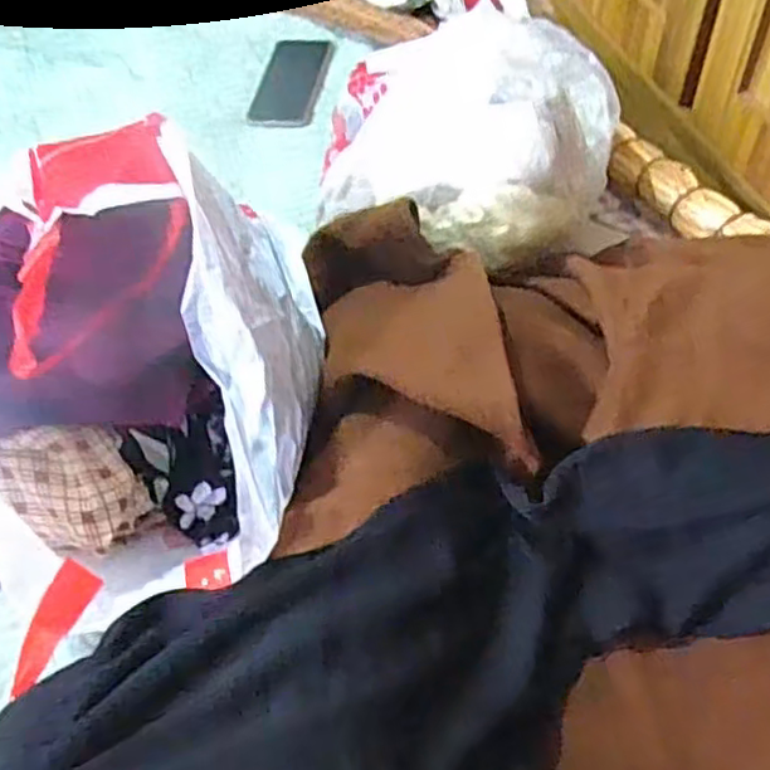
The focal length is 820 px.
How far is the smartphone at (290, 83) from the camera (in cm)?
99.5
